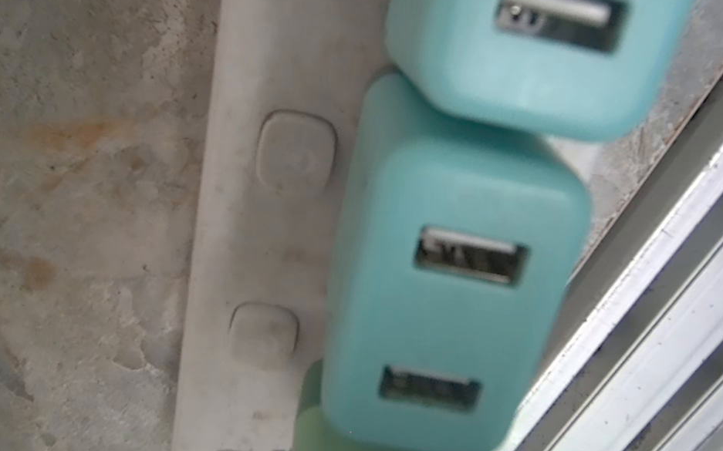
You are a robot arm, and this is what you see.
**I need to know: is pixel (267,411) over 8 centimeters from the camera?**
Yes

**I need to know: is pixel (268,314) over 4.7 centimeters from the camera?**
Yes

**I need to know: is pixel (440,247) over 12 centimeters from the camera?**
No

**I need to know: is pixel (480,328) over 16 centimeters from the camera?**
No

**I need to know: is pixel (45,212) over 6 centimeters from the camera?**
Yes

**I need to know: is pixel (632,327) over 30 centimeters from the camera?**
No

